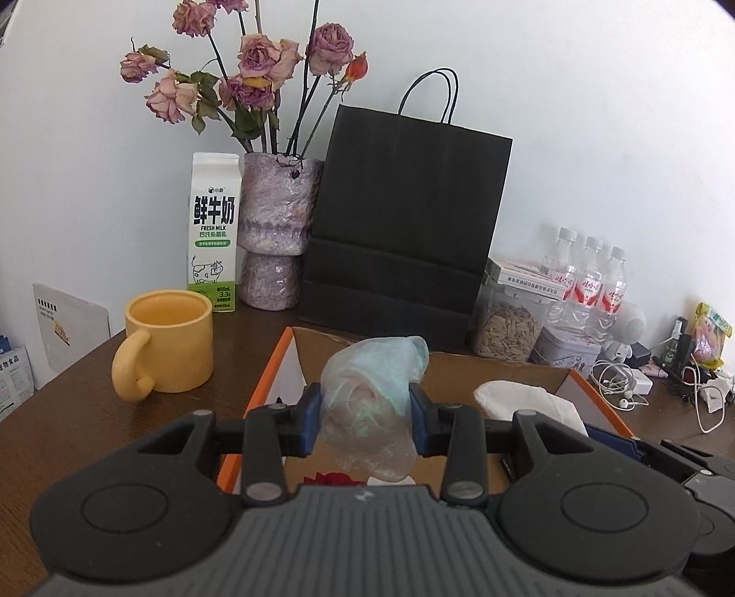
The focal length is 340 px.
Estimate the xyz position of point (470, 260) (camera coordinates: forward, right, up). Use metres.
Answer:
(0.466, 0.148, 0.065)

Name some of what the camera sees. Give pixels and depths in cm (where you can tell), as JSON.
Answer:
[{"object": "crumpled clear-green plastic bag", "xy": [372, 400]}, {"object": "milk carton", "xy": [214, 234], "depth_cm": 44.2}, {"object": "open cardboard box", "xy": [460, 363], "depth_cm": 34.4}, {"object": "yellow mug", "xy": [168, 347], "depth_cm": 27.9}, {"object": "black paper bag", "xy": [404, 221], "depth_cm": 46.7}]

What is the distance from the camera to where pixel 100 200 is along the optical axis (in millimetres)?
608

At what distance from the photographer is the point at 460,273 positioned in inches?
18.68

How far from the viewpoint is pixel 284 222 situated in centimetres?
47.2

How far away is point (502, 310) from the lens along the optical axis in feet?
1.598

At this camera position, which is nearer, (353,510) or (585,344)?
(353,510)

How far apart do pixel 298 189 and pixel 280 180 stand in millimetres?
30

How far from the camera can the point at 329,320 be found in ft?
1.711

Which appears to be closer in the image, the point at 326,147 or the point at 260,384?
the point at 260,384

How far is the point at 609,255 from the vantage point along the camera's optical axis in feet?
1.726

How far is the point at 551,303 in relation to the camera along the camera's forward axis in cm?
46.3

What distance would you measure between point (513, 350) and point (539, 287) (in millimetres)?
133

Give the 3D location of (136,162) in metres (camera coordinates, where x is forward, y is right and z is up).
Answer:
(0.574, -0.496, 0.312)

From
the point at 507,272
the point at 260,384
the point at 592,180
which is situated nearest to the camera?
the point at 260,384

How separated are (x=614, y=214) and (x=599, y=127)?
17.0 cm

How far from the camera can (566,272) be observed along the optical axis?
1.712 feet

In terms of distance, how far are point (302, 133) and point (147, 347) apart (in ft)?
1.366
